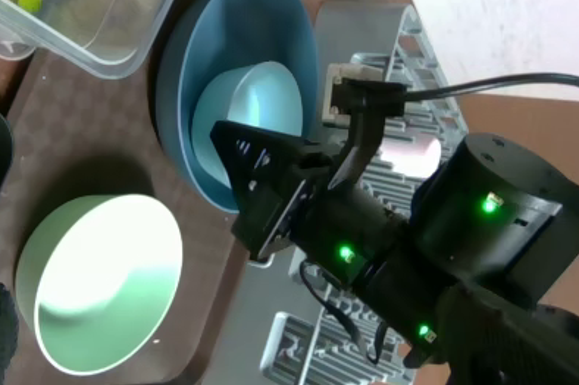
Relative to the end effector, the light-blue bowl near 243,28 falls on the right.
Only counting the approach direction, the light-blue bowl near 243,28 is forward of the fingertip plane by 0.364 m.
